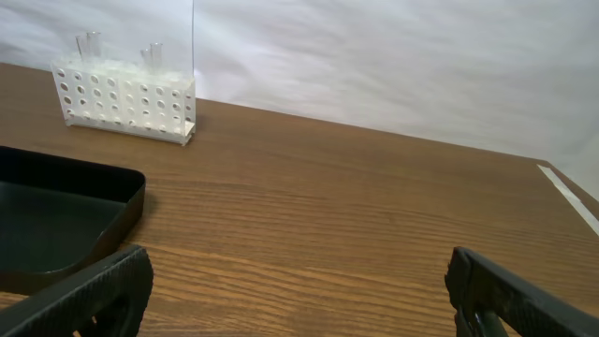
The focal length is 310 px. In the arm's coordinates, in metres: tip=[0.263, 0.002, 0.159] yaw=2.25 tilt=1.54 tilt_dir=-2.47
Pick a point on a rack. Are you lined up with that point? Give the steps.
Rack: at (126, 98)
Where the gripper would land if lowered straight down: below the image
Gap right in the image ~ -0.233 m
Gap up in the image ~ 0.346 m
Image right, in the arm's axes = (cos(yaw), sin(yaw)) = (cos(2.25), sin(2.25)) = (-0.628, 0.778)
Image up, in the arm's axes = (-sin(yaw), cos(yaw)) = (-0.778, -0.628)
Move = gap right * image right + gap up * image up = -0.233 * (-0.628, 0.778) + 0.346 * (-0.778, -0.628) = (-0.123, -0.399) m
Target = tip + move = (0.263, 0.002) + (-0.123, -0.399) = (0.140, -0.397) m
Distance to move = sqrt((-0.123)**2 + (-0.399)**2) = 0.418 m
Lined up (within 0.02 m)? 0.418 >= 0.02, so no
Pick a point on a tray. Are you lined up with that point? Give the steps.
Tray: at (56, 220)
Where the gripper would land if lowered straight down: below the image
Gap right in the image ~ -0.218 m
Gap up in the image ~ 0.160 m
Image right, in the arm's axes = (cos(yaw), sin(yaw)) = (cos(2.25), sin(2.25)) = (-0.628, 0.778)
Image up, in the arm's axes = (-sin(yaw), cos(yaw)) = (-0.778, -0.628)
Move = gap right * image right + gap up * image up = -0.218 * (-0.628, 0.778) + 0.160 * (-0.778, -0.628) = (0.012, -0.270) m
Target = tip + move = (0.263, 0.002) + (0.012, -0.270) = (0.275, -0.268) m
Distance to move = sqrt(0.012**2 + (-0.270)**2) = 0.270 m
Lined up (within 0.02 m)? 0.270 >= 0.02, so no
